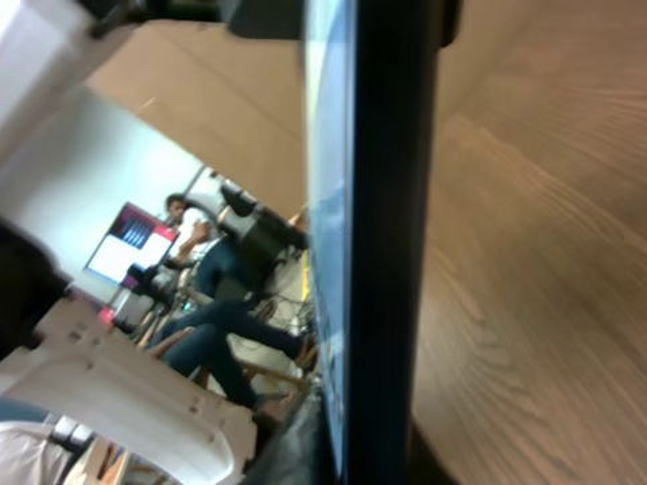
### Seen from the camera, which is farther off, pixel 166,396 or pixel 264,253?
pixel 264,253

### Figure out whether pixel 204,240 or pixel 259,340 is nearer the camera.
pixel 259,340

### Distance of pixel 47,252 from camera < 37 inches?
yes

### Estimate how far from the lens pixel 535,336 is. No need to be exact. Write numbers in words.
fifteen inches

### What distance is pixel 47,324 from the camera at? No need to be exact. Write numbers in words.
fifteen inches

### Let me check the distance from pixel 47,324 to pixel 204,240. No need to be exact. Write numbers in words.
one hundred thirty-five inches

